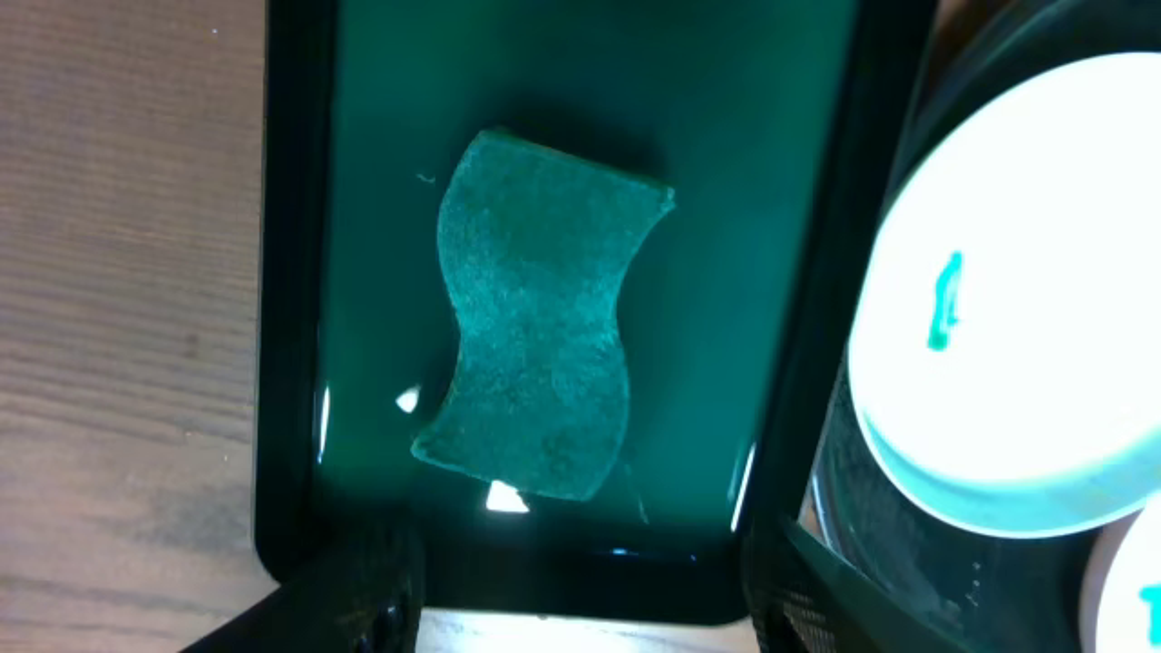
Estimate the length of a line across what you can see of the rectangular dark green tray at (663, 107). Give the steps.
Actual size ≈ 19.0 cm
Edges: (262, 296), (851, 314)
Apparent size = √((851 − 262)² + (314 − 296)²) = 589 px
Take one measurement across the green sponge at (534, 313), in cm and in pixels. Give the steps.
Actual size ≈ 11.0 cm
Edges: (500, 479), (567, 155)
Apparent size = √((567 − 500)² + (479 − 155)²) = 331 px
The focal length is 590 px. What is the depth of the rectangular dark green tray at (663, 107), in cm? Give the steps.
Depth = focal length × actual size ÷ apparent size = 590 × 19.0 ÷ 589 = 19.0 cm
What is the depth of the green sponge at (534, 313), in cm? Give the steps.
Depth = focal length × actual size ÷ apparent size = 590 × 11.0 ÷ 331 = 19.6 cm
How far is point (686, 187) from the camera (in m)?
0.213
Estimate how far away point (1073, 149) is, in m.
0.221
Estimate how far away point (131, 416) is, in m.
0.219
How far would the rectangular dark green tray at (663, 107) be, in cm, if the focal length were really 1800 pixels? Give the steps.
Depth = focal length × actual size ÷ apparent size = 1800 × 19.0 ÷ 589 = 58.1 cm
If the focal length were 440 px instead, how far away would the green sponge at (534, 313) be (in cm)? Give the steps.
Depth = focal length × actual size ÷ apparent size = 440 × 11.0 ÷ 331 = 14.6 cm
